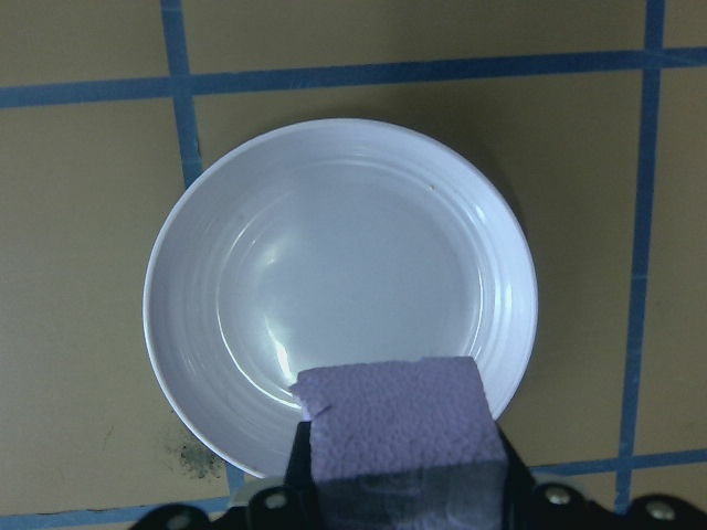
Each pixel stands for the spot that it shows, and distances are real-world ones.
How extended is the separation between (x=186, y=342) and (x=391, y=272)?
11.5cm

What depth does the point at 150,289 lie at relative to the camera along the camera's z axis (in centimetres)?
24.8

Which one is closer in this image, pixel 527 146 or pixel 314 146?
pixel 314 146

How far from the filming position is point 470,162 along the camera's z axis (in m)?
0.247

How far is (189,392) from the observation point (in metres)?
0.268

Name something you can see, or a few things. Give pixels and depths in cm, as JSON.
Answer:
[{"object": "purple block", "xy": [398, 425], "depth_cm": 14.3}, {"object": "lavender plate", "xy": [331, 265], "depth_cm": 27.5}]

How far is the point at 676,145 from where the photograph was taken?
0.903 ft

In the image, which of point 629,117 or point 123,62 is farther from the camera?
point 629,117

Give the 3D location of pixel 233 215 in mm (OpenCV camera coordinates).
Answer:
(-64, -23, 258)

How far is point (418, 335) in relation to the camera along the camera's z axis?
0.287 m

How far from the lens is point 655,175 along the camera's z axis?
0.278m

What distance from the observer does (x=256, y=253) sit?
269 millimetres

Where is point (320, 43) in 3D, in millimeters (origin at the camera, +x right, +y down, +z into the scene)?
(-19, -108, 252)

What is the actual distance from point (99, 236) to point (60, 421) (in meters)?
0.113

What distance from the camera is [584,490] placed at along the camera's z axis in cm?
32.6

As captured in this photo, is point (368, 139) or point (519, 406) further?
point (519, 406)

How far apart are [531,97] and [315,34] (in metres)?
0.115

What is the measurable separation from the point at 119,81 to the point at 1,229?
0.099 meters
